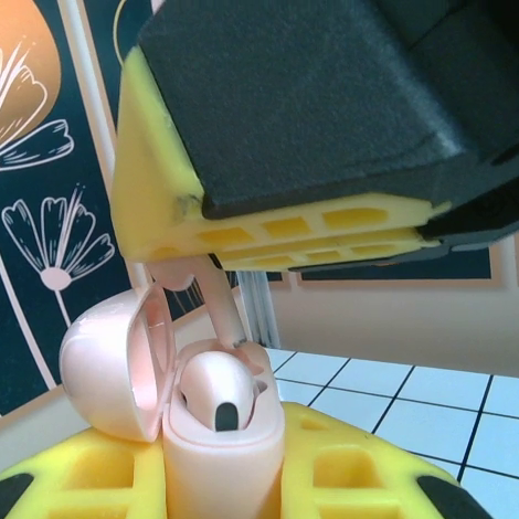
1. Does a rightward nudge carry the lid toward the centre or away from the centre of the image?
(A) toward the centre
(B) away from the centre
(A)
2. Put a dot at the midpoint of the lid and the seated earbud near (216, 385): is the lid to the dot's right or left?
(A) right
(B) left
(B)
